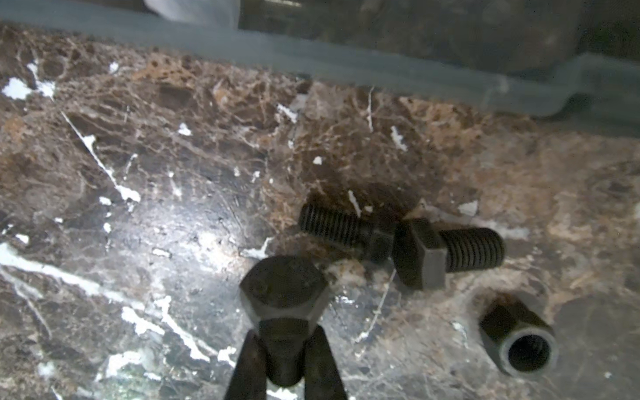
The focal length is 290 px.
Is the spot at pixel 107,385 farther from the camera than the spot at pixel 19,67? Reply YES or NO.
YES
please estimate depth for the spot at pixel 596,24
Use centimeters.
10.3 centimetres from the camera.
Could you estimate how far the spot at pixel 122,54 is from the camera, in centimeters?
Depth: 9.7 centimetres.
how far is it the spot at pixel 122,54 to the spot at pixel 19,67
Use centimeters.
It's about 4.2 centimetres.
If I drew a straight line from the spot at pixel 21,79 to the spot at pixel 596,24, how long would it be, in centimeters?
~20.4 centimetres
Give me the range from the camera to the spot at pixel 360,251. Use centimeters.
About 10.5 centimetres from the camera.
